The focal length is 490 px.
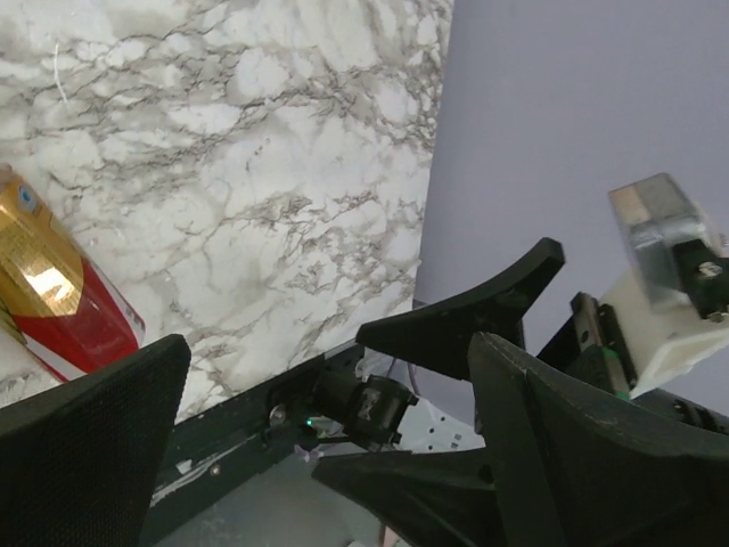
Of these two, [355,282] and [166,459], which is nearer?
[166,459]

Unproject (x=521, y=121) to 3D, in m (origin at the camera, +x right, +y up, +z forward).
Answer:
(0.237, 0.231, 0.757)

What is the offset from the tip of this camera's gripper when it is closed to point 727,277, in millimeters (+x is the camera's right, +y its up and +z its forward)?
(132, 19, 17)

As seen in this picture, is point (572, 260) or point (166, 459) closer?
point (166, 459)

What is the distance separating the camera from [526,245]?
793 mm

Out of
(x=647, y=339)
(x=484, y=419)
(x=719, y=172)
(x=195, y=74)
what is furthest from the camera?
(x=719, y=172)

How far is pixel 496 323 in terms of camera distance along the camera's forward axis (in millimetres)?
273

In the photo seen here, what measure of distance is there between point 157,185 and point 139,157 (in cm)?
2.7

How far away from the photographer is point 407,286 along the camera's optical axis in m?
0.834

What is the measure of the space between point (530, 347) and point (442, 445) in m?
0.324

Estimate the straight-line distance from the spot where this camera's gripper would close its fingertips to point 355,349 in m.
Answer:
0.591

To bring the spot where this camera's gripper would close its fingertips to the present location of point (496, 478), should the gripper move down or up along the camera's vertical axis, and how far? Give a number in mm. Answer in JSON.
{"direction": "down", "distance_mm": 32}

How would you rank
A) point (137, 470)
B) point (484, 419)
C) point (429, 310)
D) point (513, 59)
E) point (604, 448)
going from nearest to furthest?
point (604, 448), point (137, 470), point (484, 419), point (429, 310), point (513, 59)

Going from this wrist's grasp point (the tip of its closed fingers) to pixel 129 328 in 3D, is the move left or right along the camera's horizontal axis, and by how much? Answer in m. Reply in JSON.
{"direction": "left", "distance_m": 0.150}

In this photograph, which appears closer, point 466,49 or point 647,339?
point 647,339

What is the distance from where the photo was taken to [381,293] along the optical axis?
767 millimetres

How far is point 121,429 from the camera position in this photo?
10.3 cm

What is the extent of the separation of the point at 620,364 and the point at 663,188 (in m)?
0.069

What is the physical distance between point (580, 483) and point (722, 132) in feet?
2.371

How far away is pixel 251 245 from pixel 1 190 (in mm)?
262

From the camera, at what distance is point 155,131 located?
38.8 centimetres

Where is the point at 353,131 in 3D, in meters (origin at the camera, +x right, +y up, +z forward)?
(-0.014, 0.173, 0.607)

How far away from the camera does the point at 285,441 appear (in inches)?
24.88

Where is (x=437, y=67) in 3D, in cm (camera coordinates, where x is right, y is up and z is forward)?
(11.0, 30.8, 74.4)

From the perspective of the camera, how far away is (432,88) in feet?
2.444

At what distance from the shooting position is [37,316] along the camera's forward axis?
0.928ft

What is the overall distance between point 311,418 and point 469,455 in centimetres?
49.1
